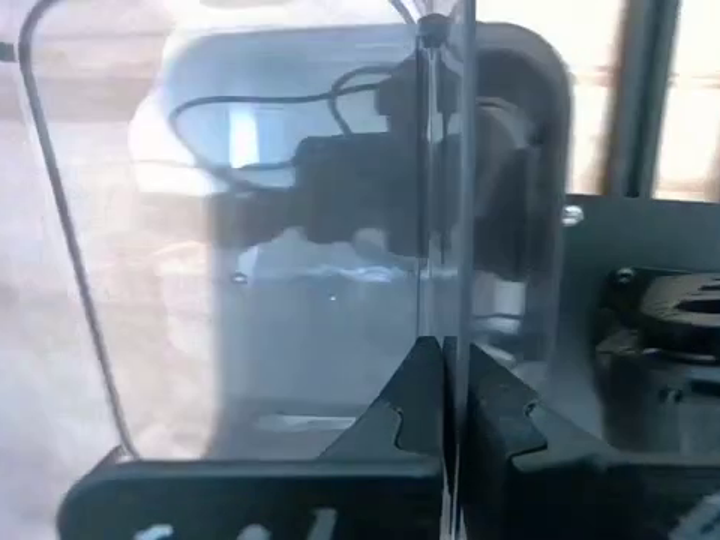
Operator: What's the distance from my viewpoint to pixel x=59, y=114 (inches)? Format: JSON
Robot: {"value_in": 13}
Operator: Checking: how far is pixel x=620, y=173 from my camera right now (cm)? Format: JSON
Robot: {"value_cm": 23}
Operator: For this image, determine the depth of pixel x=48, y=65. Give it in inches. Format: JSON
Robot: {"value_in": 13}
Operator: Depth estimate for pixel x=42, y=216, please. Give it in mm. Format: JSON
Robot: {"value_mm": 349}
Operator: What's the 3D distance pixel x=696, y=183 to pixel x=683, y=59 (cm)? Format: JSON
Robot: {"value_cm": 6}
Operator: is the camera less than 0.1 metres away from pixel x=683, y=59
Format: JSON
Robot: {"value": false}
